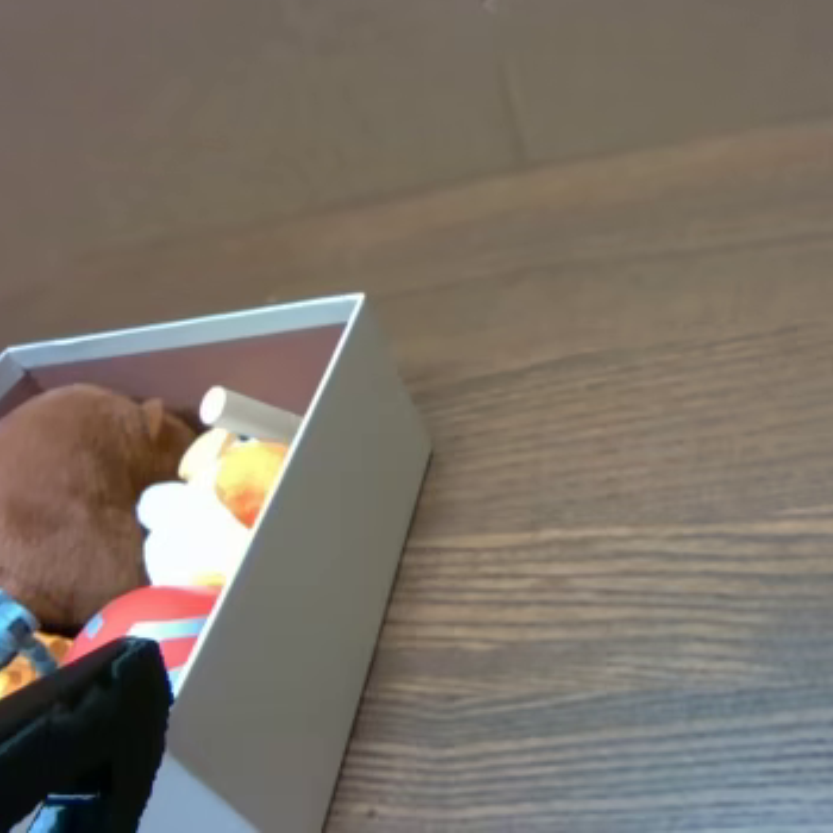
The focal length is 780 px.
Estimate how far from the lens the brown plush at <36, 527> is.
29.9 centimetres
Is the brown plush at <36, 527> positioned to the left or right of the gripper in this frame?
left
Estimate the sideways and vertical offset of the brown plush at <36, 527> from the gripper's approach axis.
left 19.1 centimetres / down 9.7 centimetres
